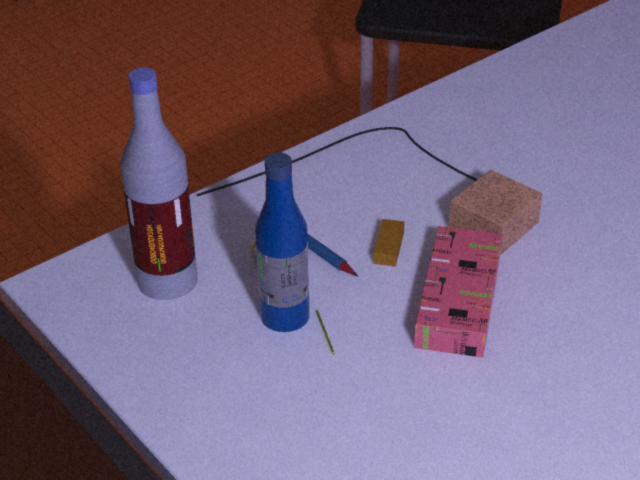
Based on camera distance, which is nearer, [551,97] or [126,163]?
[126,163]

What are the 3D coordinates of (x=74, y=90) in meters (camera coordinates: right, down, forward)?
(-0.670, -0.408, 3.341)

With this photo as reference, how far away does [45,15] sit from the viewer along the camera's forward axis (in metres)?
3.67

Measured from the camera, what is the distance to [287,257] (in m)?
1.39

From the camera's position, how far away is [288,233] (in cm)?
137.6

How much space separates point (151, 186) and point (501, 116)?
63.5cm

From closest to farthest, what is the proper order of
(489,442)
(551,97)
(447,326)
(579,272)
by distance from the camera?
(489,442) → (447,326) → (579,272) → (551,97)

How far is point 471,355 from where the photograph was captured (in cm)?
142.8

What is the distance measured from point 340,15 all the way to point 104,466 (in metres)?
2.77

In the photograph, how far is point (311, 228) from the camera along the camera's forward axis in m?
1.62

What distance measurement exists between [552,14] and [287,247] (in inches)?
59.21

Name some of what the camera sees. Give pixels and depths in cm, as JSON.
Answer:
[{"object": "block", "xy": [388, 242], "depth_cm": 156.5}, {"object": "marker", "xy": [329, 255], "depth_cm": 155.4}]

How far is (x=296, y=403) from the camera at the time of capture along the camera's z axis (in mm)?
1375

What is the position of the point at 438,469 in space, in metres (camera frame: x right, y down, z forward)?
(0.126, 0.244, 1.298)

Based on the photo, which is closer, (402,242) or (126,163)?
(126,163)

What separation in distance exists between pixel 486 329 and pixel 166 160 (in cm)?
41.5

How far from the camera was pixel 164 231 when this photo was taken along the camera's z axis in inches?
56.95

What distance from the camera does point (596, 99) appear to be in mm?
1852
